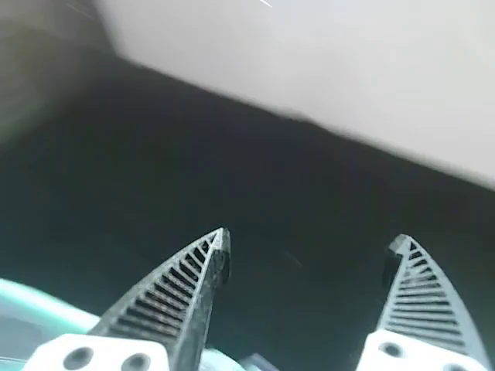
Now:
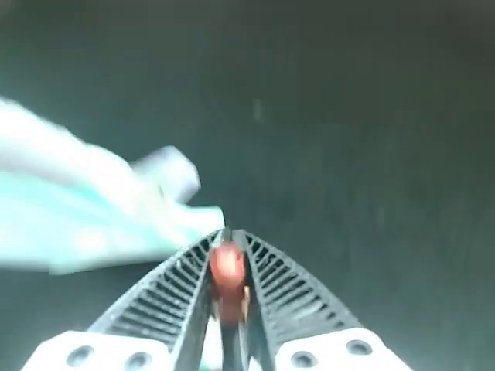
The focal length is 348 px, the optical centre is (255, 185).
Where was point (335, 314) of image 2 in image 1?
on the gripper
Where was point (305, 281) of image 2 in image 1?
on the gripper
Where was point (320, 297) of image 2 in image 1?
on the gripper
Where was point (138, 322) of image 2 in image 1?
on the gripper
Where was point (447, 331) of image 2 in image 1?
out of view
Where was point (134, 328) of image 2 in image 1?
on the gripper
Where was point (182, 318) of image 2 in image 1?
on the gripper
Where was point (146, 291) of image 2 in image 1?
on the gripper
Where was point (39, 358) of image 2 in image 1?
on the gripper
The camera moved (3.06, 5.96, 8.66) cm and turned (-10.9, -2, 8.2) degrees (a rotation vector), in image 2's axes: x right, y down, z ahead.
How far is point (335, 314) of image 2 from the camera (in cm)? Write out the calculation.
In image 1: it moves with the camera, so can't triangulate
Depth by eye ≈ 8.9 cm
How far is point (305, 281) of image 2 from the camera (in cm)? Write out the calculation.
In image 1: it moves with the camera, so can't triangulate
Depth by eye ≈ 10.2 cm
